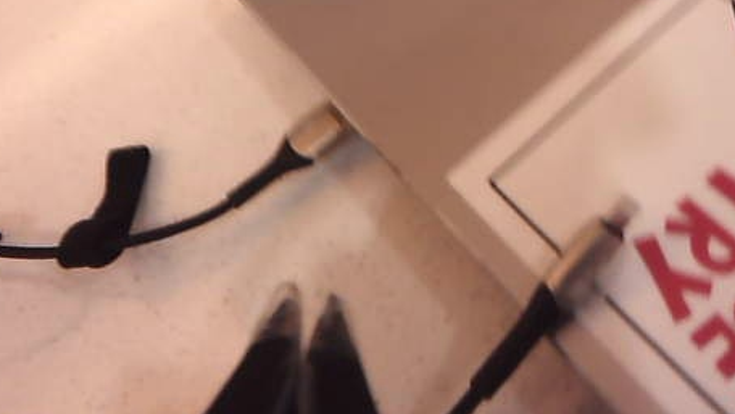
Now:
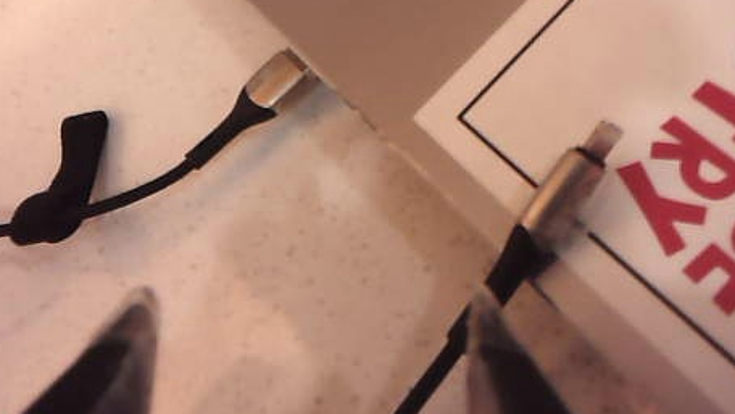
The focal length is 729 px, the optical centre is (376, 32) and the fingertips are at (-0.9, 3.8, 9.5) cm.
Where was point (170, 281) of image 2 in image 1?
[202, 312]
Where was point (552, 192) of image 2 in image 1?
[575, 258]
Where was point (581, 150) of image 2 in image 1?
[603, 223]
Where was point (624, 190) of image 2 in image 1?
[639, 260]
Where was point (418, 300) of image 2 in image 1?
[439, 348]
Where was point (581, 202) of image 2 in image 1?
[600, 268]
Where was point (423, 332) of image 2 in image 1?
[442, 378]
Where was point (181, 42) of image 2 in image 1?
[224, 87]
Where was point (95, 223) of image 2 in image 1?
[134, 252]
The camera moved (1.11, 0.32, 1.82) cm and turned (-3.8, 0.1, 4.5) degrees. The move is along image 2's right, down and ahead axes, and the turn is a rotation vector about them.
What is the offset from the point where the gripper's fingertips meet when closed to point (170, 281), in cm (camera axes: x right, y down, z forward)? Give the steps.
In image 1: (202, 312)
Lens distortion: small
With the camera's turn undone = (202, 312) rotated by (3.8, -0.1, -4.5) degrees = (225, 270)
Disparity in x = 225 - 170 = 55 px
Pixels from centre = 225 - 376 = -151 px
Depth = (focal length * move right - pixels from centre * move ahead) / disparity = (729 * 1.11 - (-151) * 1.82) / 55 = (809.19 - (-274.82)) / 55 = 1084.01 / 55 = 19.7 cm
Right of the camera = (x - centre x) * depth / focal length = (170 - 376) * 19.7 / 729 = -5.6 cm
Down from the camera = (y - centre y) * depth / focal length = (281 - 32) * 19.7 / 729 = 6.7 cm
From the fingertips = (right, down, depth) - fingertips = (-5.6, 6.7, 19.7) - (-0.9, 3.8, 9.5) = (-4.7, 2.9, 10.2) cm
Would closing now pinch that exact spot? no
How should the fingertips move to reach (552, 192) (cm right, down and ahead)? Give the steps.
In image 1: (575, 258)
Lens distortion: small
With the camera's turn undone = (575, 258) rotated by (3.8, -0.1, -4.5) degrees = (585, 190)
Disparity in x = 585 - 552 = 33 px
Pixels from centre = 585 - 376 = 209 px
Depth = (focal length * move right - pixels from centre * move ahead) / disparity = (729 * 1.11 - 209 * 1.82) / 33 = (809.19 - 380.38) / 33 = 428.81 / 33 = 13.0 cm
Right of the camera = (x - centre x) * depth / focal length = (552 - 376) * 13.0 / 729 = 3.1 cm
Down from the camera = (y - centre y) * depth / focal length = (192 - 32) * 13.0 / 729 = 2.9 cm
From the fingertips = (right, down, depth) - fingertips = (3.1, 2.9, 13.0) - (-0.9, 3.8, 9.5) = (4.0, -0.9, 3.5) cm
Would closing now pinch that exact spot? no
